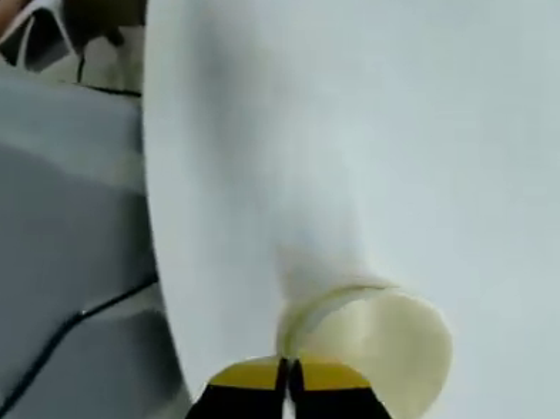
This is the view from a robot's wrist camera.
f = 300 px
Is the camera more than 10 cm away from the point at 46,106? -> Yes.
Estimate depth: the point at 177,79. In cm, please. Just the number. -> 25.0
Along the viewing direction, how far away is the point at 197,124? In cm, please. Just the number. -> 24.4
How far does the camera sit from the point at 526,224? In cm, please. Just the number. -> 22.3
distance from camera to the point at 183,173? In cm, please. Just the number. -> 23.9
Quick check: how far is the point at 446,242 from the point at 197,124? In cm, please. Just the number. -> 23.3
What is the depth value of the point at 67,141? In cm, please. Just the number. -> 19.6
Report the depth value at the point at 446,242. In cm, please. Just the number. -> 22.5
